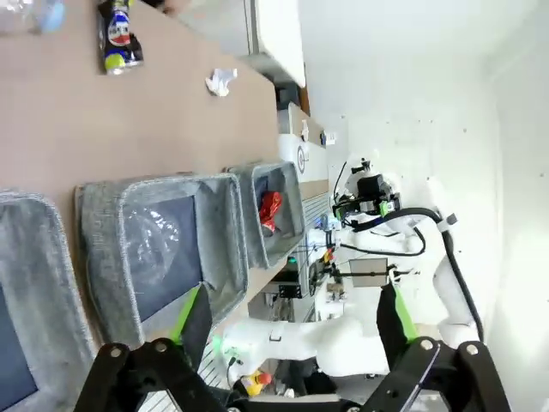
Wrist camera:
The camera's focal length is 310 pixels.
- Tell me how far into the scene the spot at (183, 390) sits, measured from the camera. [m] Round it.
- ~0.08 m
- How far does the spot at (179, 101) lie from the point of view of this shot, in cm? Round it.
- ~49 cm
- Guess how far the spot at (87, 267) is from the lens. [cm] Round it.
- ~28 cm
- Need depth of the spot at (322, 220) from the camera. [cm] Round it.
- ~252 cm
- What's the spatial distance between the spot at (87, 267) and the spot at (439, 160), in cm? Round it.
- ~365 cm
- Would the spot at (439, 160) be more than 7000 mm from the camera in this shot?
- no
